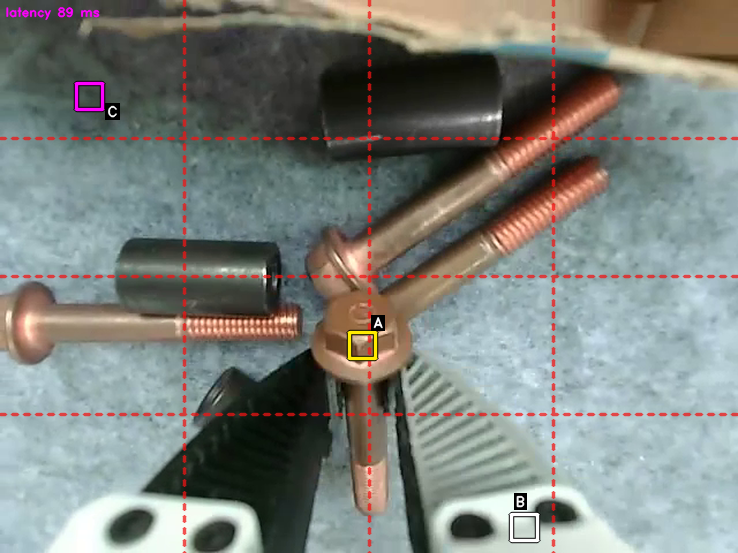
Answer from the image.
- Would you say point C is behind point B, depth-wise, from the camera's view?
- yes
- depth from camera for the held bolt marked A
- 103 millimeters
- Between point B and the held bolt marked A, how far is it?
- 44 millimeters
